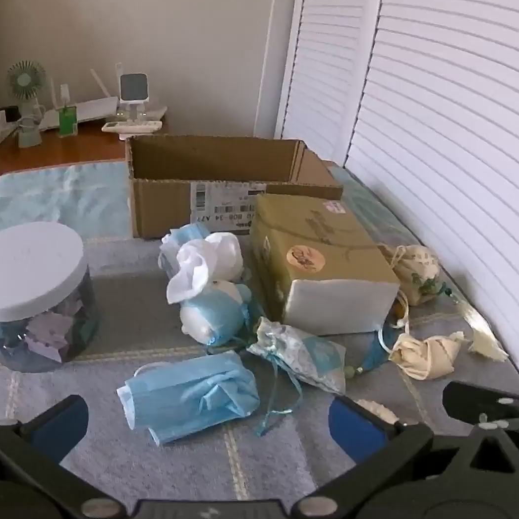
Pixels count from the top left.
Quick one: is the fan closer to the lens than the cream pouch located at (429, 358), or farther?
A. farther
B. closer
A
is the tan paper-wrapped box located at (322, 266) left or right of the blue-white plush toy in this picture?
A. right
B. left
A
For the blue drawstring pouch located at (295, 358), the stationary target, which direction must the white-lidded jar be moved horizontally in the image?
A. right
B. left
A
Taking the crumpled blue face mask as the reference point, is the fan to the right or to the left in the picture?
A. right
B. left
B
